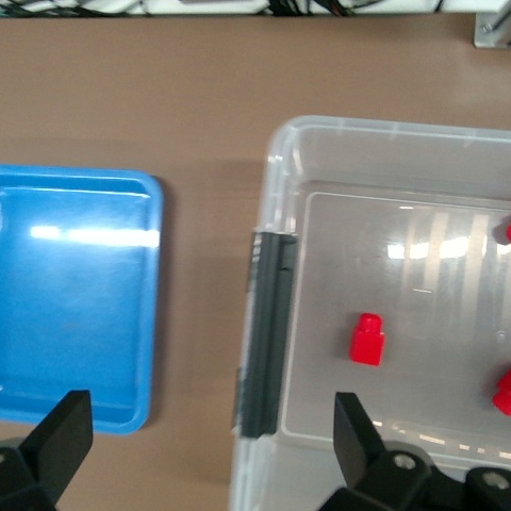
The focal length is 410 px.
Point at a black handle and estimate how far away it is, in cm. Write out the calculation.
Location: (267, 330)
Edges: (255, 437), (276, 233)
Span in pixels = sqrt((276 - 255)^2 + (437 - 233)^2) = 205 px
Actual span: about 17.5 cm
Distance from the camera = focal length * actual span / span in pixels = 410 * 17.5 / 205 = 35.0 cm
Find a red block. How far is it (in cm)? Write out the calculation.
Location: (366, 340)
Edges: (363, 363), (373, 314)
Span in pixels = sqrt((373 - 363)^2 + (363 - 314)^2) = 50 px
Actual span: about 5.7 cm
Distance from the camera = focal length * actual span / span in pixels = 410 * 5.7 / 50 = 46.7 cm
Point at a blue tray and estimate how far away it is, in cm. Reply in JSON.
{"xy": [54, 309], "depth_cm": 54.8}
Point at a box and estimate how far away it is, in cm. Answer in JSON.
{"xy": [406, 138], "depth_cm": 34.6}
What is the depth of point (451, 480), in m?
0.105
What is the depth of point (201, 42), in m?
0.522
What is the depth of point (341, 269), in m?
0.506
